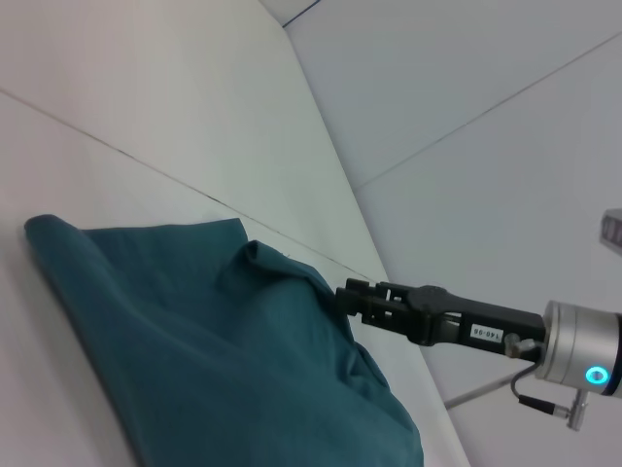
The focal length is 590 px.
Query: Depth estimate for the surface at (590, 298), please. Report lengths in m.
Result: 0.775 m
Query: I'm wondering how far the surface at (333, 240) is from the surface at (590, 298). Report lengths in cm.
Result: 34.0 cm
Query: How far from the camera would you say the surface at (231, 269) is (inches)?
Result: 18.6 in
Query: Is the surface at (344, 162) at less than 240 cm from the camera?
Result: yes
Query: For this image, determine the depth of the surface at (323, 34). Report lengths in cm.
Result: 111.4 cm
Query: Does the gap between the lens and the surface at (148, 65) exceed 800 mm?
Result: no
